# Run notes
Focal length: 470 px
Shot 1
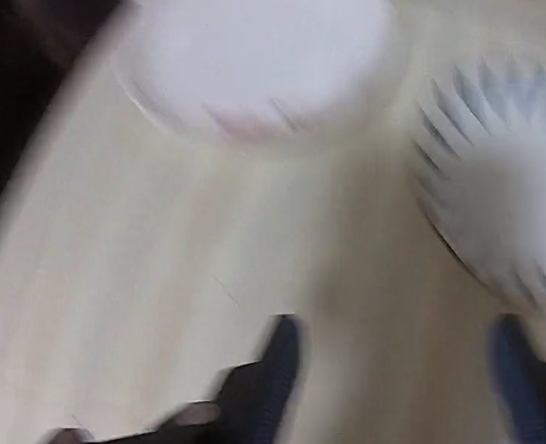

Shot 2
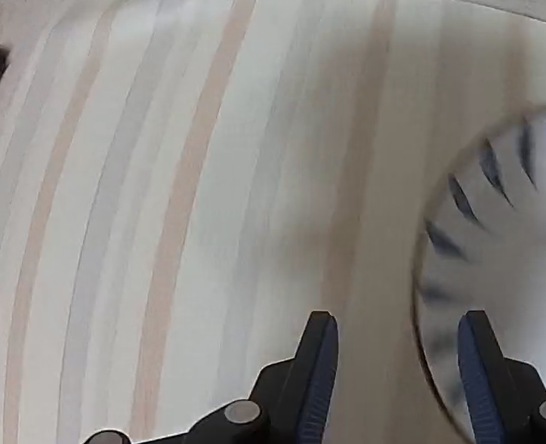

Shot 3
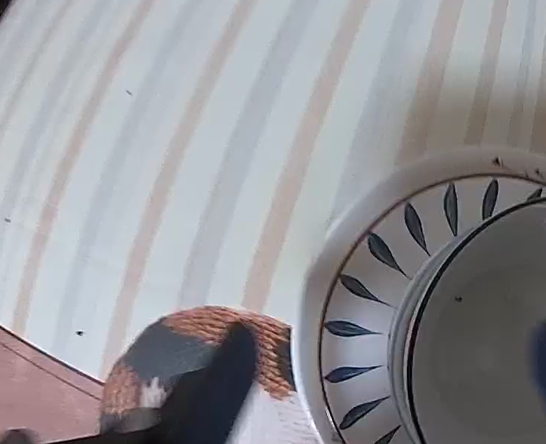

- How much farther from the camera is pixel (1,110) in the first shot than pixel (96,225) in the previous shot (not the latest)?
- 0.117 meters.
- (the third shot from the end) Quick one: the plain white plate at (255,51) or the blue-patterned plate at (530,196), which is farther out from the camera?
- The plain white plate.
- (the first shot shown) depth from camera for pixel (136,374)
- 0.273 meters.
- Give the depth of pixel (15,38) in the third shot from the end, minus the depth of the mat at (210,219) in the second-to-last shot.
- 0.159 meters.
